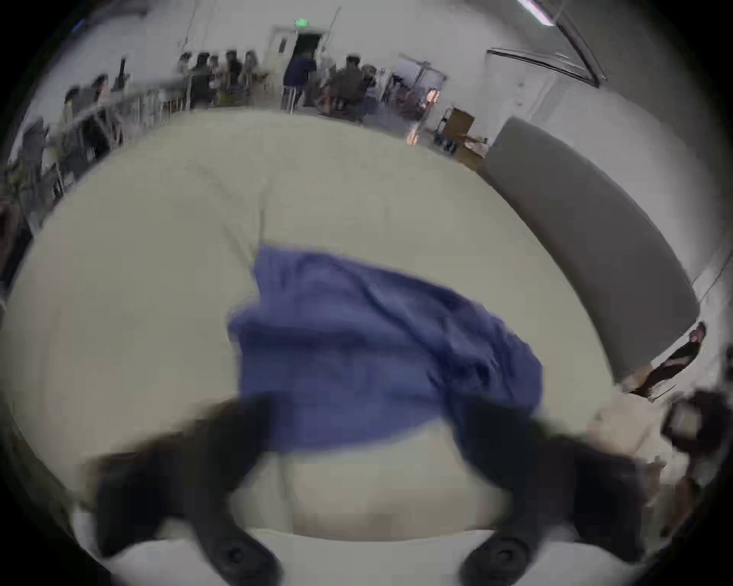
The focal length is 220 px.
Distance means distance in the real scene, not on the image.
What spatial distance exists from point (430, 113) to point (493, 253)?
751.8 cm

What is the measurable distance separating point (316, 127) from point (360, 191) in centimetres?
58.8

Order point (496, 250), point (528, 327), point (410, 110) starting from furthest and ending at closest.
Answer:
point (410, 110) → point (496, 250) → point (528, 327)

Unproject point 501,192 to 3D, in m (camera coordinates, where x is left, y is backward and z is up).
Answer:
(-0.802, -1.050, 0.605)

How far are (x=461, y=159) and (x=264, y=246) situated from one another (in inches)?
196.37

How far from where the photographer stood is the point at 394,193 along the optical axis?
533 mm

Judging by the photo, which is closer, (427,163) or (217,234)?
(217,234)

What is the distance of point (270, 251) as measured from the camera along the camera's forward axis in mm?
288

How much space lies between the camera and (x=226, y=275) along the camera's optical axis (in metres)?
0.250

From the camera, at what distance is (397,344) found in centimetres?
26.1

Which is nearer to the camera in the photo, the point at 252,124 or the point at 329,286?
the point at 329,286

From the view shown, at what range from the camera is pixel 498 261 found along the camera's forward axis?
20.33 inches

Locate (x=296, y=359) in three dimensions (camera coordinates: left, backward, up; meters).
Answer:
(0.075, -0.218, -0.071)

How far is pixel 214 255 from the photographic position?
10.24 inches

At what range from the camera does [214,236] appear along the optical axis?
277 millimetres

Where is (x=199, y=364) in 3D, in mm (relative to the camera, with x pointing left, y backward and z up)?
(179, -180, -76)

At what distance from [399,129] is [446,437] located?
5736 mm

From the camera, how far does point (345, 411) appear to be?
0.657 feet

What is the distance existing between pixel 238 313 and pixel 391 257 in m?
0.256

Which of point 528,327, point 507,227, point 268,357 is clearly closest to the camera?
point 268,357

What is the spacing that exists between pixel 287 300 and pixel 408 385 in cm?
17.4

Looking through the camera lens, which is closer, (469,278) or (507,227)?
(469,278)

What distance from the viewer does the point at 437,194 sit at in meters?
0.648
